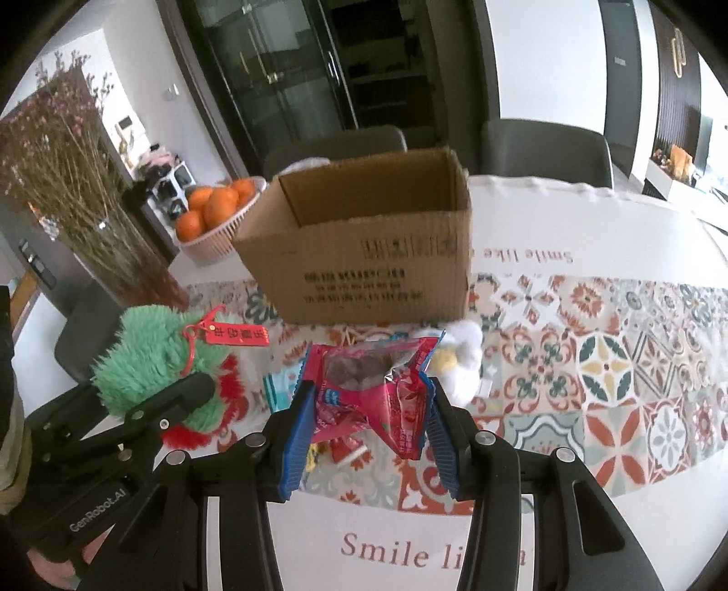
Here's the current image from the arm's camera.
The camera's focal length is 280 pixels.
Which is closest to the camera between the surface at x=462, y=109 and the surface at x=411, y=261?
The surface at x=411, y=261.
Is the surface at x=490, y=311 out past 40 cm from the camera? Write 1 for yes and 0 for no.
0
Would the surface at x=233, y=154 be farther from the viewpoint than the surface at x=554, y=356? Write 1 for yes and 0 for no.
1
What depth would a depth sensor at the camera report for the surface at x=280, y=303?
About 33.1 cm.
